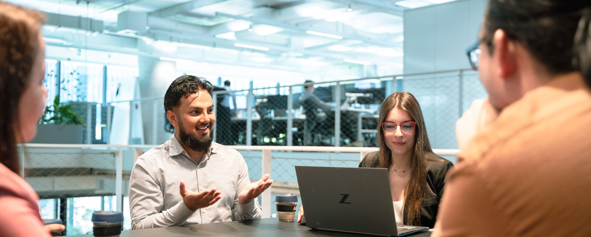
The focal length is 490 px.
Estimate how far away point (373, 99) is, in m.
6.434
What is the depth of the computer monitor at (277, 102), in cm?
718.4
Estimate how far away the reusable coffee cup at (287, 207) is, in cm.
186.7
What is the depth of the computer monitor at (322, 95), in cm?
684.8
